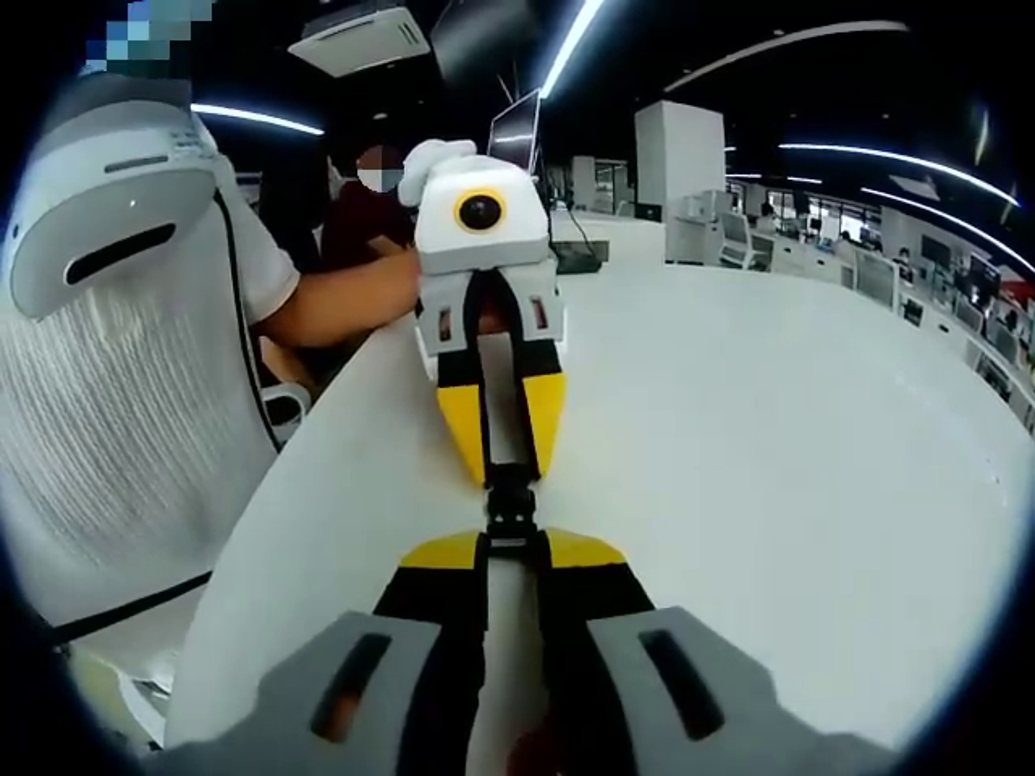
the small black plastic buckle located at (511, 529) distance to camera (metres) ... 0.13
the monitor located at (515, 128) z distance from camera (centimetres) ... 70
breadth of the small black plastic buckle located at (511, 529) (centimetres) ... 2
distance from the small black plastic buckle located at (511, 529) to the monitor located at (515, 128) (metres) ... 0.92
